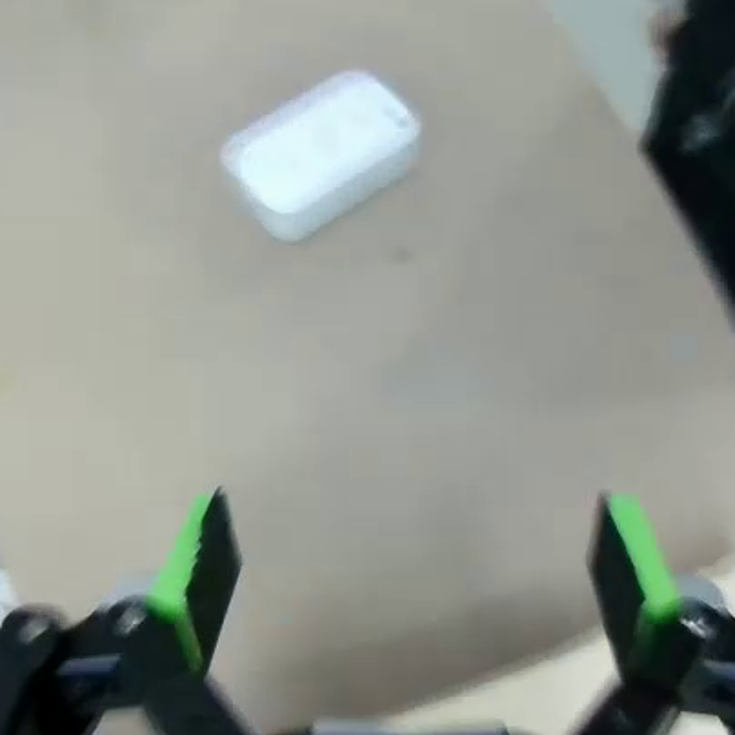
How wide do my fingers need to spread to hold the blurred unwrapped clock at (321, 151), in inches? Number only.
3.7
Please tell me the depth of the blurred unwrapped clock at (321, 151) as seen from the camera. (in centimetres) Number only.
46.7
